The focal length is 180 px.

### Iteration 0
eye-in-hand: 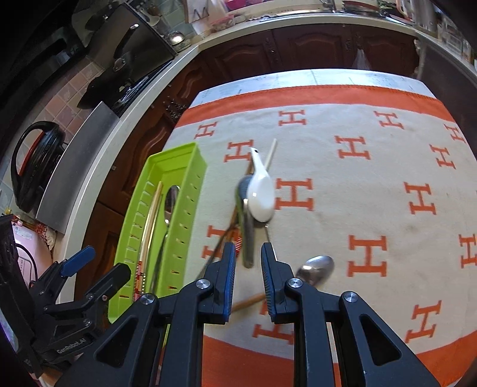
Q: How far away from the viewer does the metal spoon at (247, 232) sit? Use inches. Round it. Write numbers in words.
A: eight inches
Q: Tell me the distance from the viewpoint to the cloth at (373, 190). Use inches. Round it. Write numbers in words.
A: seven inches
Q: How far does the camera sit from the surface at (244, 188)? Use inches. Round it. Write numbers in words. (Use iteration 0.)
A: nine inches
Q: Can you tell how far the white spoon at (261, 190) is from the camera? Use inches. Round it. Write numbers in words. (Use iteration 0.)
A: eight inches

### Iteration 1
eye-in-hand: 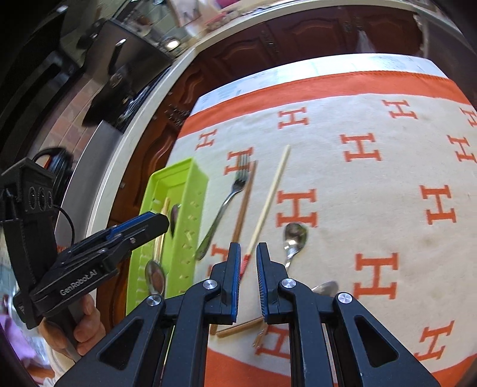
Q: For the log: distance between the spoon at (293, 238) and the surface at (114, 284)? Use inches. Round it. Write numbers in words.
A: eighteen inches
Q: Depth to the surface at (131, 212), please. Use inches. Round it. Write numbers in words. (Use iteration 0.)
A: ten inches
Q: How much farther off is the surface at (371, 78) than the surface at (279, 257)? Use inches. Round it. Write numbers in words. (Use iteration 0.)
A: three inches
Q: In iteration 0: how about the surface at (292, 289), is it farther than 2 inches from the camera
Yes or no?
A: yes
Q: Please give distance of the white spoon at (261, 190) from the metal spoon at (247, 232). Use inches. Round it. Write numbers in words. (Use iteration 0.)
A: two inches
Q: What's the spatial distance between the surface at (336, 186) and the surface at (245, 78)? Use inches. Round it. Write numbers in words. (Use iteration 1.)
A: fifteen inches
